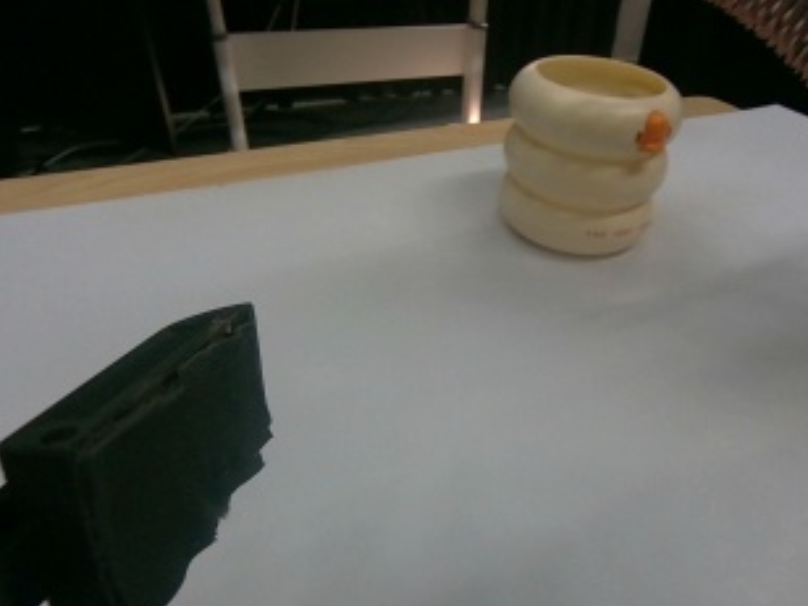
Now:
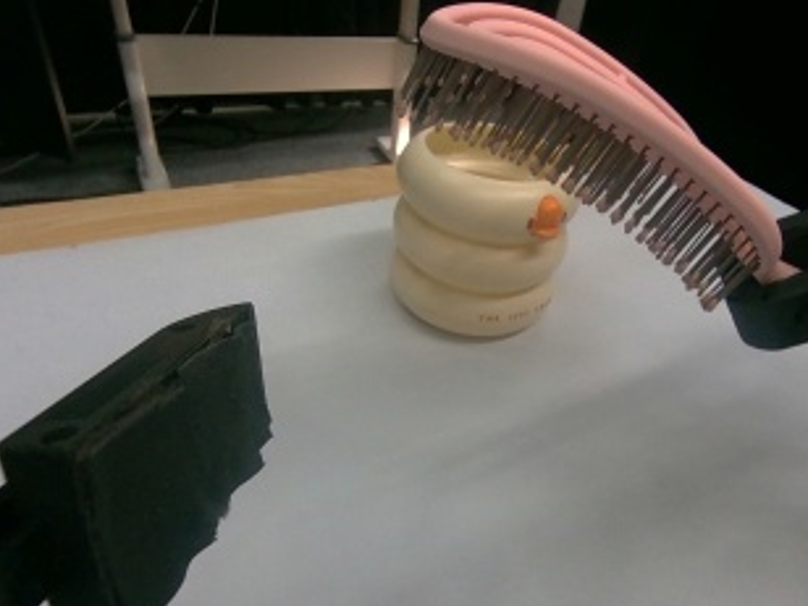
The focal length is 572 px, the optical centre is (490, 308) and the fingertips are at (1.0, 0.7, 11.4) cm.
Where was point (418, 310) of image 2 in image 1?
[527, 232]
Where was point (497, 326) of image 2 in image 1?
[603, 243]
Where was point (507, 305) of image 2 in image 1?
[613, 222]
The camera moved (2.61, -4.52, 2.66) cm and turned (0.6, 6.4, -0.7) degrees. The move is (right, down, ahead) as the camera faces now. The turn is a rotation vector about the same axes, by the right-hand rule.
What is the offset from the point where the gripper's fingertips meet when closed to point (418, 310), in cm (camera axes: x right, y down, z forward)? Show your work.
Same point in image 1: (527, 232)
Lens distortion: small
Without the rotation = (527, 232) rotated by (-0.6, -6.4, 0.7) degrees = (464, 238)
Shift in y = 238 - 310 = -72 px
Pixels from centre = 238 - 308 = -70 px
Depth = (focal length * move down - pixels from centre * move ahead) / shift = (572 * (-4.52) - (-70) * 2.66) / (-72) = (-2585.44 - (-186.2)) / (-72) = -2399.24 / (-72) = 33.3 cm
Right of the camera = (x - centre x) * depth / focal length = (418 - 490) * 33.3 / 572 = -4.2 cm
Down from the camera = (y - centre y) * depth / focal length = (310 - 308) * 33.3 / 572 = 0.1 cm
From the fingertips = (right, down, depth) - fingertips = (-4.2, 0.1, 33.3) - (1.0, 0.7, 11.4) = (-5.2, -0.6, 21.9) cm
Between the fingers? no
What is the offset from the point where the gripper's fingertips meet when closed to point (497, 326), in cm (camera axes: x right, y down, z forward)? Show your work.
Same point in image 1: (603, 243)
Lens distortion: small
Without the rotation = (603, 243) rotated by (-0.6, -6.4, 0.7) degrees = (538, 251)
Shift in y = 251 - 326 = -75 px
Pixels from centre = 251 - 308 = -57 px
Depth = (focal length * move down - pixels from centre * move ahead) / shift = (572 * (-4.52) - (-57) * 2.66) / (-75) = (-2585.44 - (-151.62)) / (-75) = -2433.82 / (-75) = 32.5 cm
Right of the camera = (x - centre x) * depth / focal length = (497 - 490) * 32.5 / 572 = 0.4 cm
Down from the camera = (y - centre y) * depth / focal length = (326 - 308) * 32.5 / 572 = 1.0 cm
From the fingertips = (right, down, depth) - fingertips = (0.4, 1.0, 32.5) - (1.0, 0.7, 11.4) = (-0.6, 0.3, 21.1) cm
Between the fingers? no
